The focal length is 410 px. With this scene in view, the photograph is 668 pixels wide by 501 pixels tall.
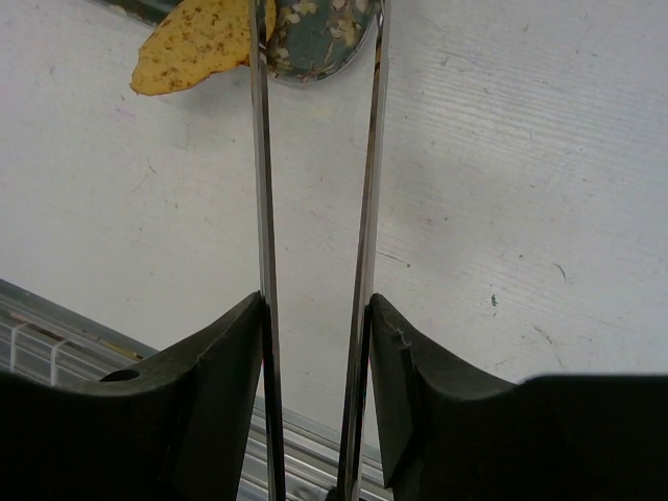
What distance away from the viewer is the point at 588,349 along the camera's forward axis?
0.269m

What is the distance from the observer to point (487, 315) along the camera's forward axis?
0.922 ft

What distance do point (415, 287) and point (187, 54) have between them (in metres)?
0.205

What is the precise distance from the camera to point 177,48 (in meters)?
0.233

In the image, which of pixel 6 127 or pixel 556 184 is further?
pixel 6 127

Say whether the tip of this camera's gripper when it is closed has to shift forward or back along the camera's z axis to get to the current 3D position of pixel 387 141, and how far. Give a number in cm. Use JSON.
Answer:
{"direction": "forward", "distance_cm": 12.0}

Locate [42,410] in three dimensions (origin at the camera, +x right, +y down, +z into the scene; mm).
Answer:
(-28, 15, 39)

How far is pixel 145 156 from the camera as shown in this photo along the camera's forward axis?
12.51 inches

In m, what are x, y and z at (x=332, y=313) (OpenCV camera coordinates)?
(-0.002, 0.043, 0.311)

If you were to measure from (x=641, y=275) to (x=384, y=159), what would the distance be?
0.176 metres

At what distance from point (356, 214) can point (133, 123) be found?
0.188 metres

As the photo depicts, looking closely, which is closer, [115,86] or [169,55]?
[169,55]

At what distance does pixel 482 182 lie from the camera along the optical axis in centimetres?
26.0

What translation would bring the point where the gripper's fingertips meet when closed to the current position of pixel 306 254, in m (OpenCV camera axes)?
(-0.015, -0.018, 0.155)

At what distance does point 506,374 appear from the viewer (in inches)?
11.33

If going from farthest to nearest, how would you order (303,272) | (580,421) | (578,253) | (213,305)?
1. (213,305)
2. (303,272)
3. (578,253)
4. (580,421)

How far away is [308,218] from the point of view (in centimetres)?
29.7

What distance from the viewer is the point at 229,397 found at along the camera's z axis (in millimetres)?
96

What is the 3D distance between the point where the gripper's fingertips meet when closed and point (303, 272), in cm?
16.0

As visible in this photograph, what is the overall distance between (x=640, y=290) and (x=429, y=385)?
254 mm

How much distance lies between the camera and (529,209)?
0.844 ft

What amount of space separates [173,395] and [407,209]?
23.2 cm

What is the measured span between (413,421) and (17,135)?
1.368 feet

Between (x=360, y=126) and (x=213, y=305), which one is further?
(x=213, y=305)

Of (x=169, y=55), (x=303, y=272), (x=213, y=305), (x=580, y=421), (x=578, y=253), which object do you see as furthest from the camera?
(x=213, y=305)

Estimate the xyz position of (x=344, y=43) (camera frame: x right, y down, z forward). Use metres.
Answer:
(0.007, -0.135, 0.257)

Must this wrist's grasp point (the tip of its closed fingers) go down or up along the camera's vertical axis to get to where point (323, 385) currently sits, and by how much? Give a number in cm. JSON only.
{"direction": "down", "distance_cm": 8.7}
